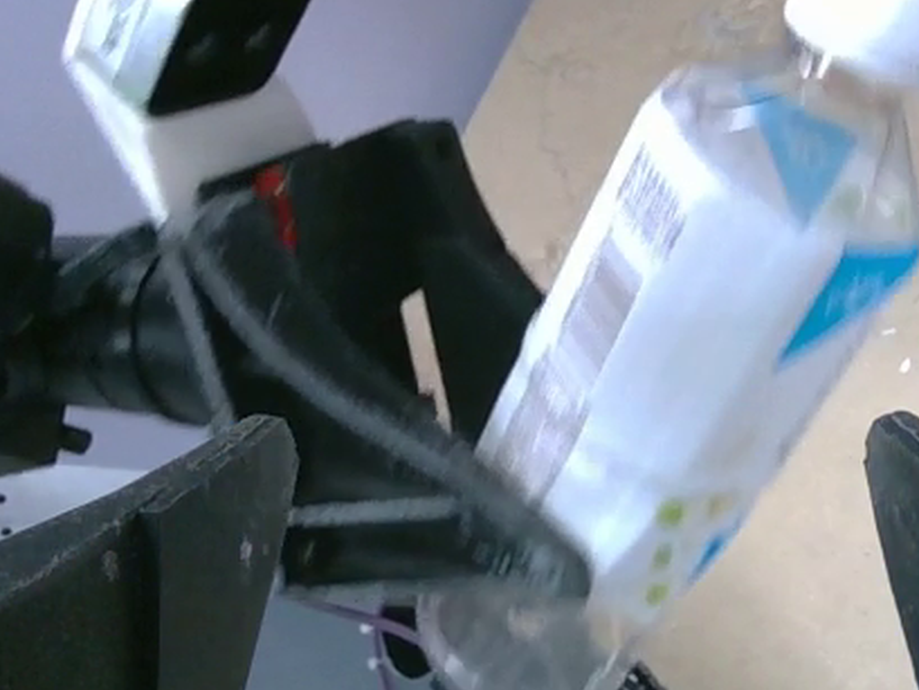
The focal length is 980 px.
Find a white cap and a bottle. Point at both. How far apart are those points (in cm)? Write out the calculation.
White cap: at (877, 7), depth ~ 16.3 cm
Bottle: at (747, 250), depth ~ 17.2 cm
Offset in the image plane ~ 4.5 cm
Depth offset = 17.2 - 16.3 = 0.9 cm
Distance = sqrt(offset in the image plane**2 + depth offset**2) = sqrt(4.5**2 + 0.9**2) = 4.6 cm
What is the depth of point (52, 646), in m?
0.083
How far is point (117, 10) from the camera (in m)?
0.214
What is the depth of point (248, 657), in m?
0.129
